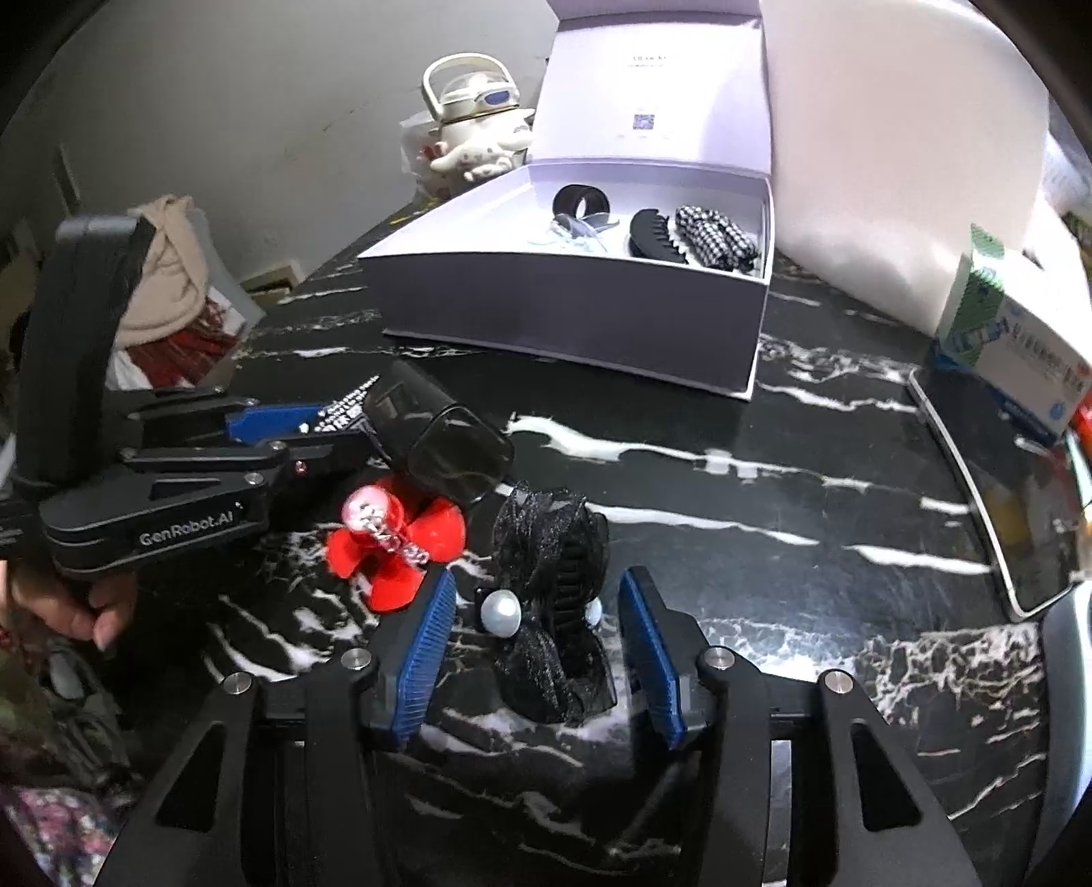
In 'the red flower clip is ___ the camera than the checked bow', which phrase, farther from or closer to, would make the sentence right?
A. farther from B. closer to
B
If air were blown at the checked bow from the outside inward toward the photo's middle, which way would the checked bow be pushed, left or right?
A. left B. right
A
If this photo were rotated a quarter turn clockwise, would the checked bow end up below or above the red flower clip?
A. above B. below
B
